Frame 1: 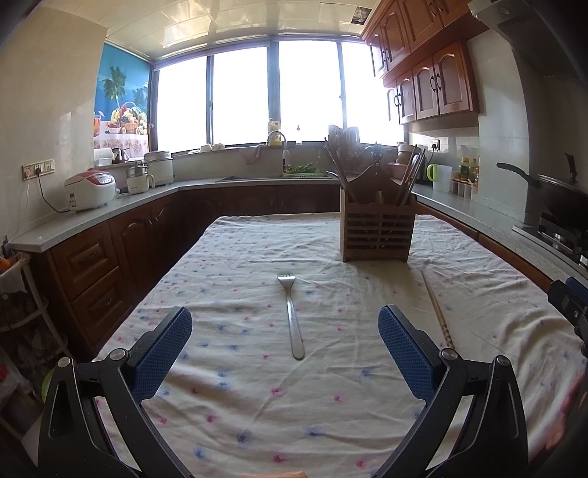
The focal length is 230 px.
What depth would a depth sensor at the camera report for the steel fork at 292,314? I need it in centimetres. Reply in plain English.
Somewhere near 28.8 cm.

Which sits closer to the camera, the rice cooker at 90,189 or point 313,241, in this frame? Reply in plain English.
Looks like point 313,241.

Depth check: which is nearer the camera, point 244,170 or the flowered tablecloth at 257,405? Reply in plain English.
It's the flowered tablecloth at 257,405.

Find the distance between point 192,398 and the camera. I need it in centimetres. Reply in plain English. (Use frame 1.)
Close to 16.3 cm.

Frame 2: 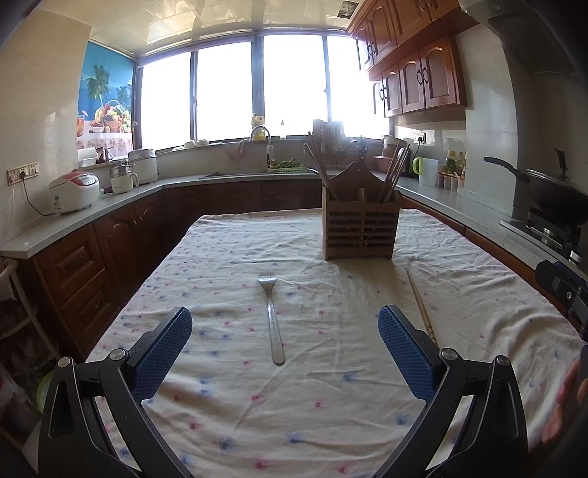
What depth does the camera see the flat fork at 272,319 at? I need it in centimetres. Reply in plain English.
28.0 cm or so.

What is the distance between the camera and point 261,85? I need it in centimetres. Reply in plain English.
Maybe 178.0 cm.

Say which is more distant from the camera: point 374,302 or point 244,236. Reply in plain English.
Farther: point 244,236

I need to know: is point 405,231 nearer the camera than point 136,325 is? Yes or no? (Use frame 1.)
No

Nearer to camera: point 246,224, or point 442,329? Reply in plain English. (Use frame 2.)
Point 442,329 is closest.

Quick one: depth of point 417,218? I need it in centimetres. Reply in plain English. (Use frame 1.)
The camera is 69.0 cm from point 417,218.

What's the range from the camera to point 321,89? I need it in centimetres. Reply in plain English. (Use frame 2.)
179.7 cm.

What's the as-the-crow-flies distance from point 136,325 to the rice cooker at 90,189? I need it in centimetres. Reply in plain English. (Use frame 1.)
Just about 107.2 cm.

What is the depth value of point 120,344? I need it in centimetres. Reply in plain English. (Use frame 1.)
It's about 21.4 cm away.

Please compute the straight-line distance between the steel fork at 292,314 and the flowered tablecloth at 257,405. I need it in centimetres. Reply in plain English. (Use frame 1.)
About 13.9 cm apart.

